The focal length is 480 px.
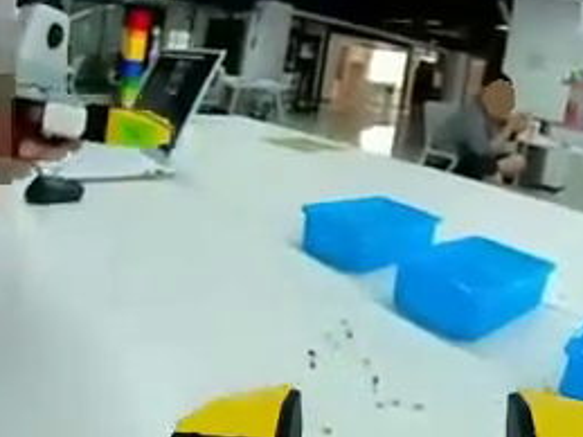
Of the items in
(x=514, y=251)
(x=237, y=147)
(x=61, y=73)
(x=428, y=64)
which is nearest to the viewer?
(x=61, y=73)

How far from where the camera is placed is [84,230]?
1.837ft

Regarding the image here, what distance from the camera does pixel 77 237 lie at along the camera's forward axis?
0.538 meters

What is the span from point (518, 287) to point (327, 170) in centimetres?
71.9

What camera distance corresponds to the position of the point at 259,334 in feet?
1.295

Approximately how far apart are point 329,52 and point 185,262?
14.058 feet

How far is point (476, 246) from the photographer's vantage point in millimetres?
518

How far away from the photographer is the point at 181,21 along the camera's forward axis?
4.988m

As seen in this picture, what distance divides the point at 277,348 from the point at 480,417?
6.52 inches

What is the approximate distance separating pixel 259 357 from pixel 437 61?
4.250 metres

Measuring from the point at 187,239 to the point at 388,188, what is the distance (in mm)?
515

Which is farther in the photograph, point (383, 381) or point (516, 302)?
point (516, 302)

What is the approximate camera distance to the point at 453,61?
13.200ft

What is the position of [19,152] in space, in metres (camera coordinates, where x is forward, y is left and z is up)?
(0.353, 0.233, 0.048)

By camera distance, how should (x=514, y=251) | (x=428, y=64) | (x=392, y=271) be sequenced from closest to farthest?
(x=514, y=251), (x=392, y=271), (x=428, y=64)

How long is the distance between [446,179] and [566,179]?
211.3 cm

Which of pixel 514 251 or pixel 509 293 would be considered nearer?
pixel 509 293

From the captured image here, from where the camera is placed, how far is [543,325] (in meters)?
0.427

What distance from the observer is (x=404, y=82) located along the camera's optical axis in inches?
166.24

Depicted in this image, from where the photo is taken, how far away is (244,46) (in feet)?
15.418

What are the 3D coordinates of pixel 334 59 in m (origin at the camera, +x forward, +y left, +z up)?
(4.443, -0.383, 1.533)

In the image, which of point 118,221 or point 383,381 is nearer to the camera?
point 383,381

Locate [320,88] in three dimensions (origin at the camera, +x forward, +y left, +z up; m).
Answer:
(4.538, -0.264, 1.257)
